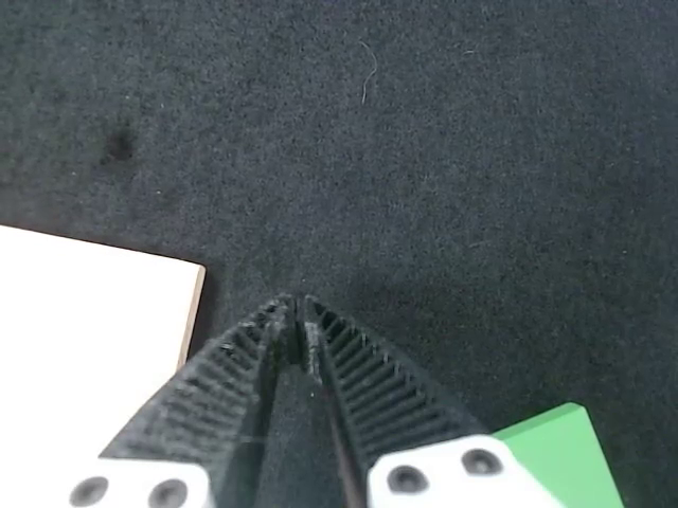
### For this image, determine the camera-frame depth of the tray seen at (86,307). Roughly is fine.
approx. 6 inches

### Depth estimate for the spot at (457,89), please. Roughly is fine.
approx. 6 inches

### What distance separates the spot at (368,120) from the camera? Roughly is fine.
approx. 6 inches

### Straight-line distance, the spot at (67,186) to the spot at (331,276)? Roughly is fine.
approx. 3 inches

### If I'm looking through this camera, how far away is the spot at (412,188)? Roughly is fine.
approx. 6 inches

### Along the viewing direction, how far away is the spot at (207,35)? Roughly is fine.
approx. 6 inches

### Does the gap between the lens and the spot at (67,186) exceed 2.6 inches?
yes

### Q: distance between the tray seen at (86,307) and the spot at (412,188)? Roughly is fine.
approx. 4 inches

